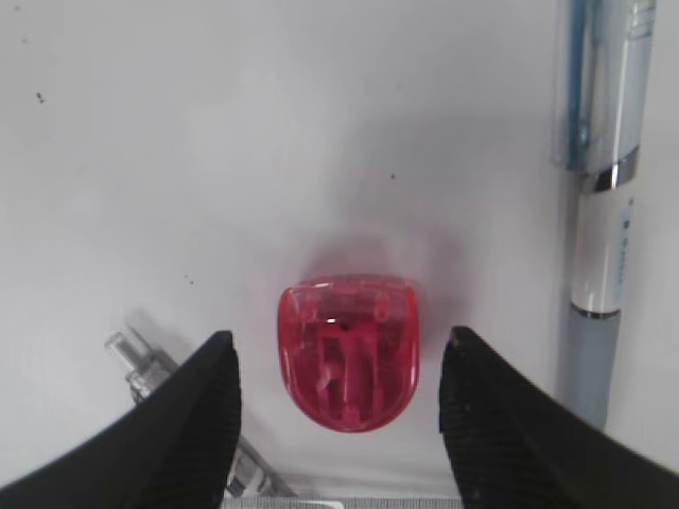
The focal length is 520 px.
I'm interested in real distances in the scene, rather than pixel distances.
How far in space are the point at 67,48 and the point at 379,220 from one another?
0.087m

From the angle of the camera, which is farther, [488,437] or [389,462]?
[389,462]

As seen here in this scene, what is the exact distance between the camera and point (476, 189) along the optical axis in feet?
0.429

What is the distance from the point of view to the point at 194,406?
85mm

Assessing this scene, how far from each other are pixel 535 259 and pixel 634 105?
0.043 metres

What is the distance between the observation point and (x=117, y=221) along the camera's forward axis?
143 mm

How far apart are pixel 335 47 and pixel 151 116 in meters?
0.050

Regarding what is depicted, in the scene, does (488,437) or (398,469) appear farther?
(398,469)

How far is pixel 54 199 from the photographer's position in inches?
5.61

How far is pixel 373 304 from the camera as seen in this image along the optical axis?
5.14 inches

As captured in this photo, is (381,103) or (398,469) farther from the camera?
(398,469)

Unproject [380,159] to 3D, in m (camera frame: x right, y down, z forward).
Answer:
(0.010, -0.019, 0.130)

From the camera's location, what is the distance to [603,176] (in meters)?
0.118

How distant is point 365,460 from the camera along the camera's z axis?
0.166 metres

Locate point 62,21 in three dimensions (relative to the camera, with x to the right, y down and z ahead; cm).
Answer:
(-6.7, -5.1, 12.5)

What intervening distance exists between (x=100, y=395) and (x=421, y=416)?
10.1 cm

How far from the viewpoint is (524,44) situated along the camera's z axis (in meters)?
0.118

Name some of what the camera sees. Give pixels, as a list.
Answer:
- pink see-through pencil sharpener [351,367]
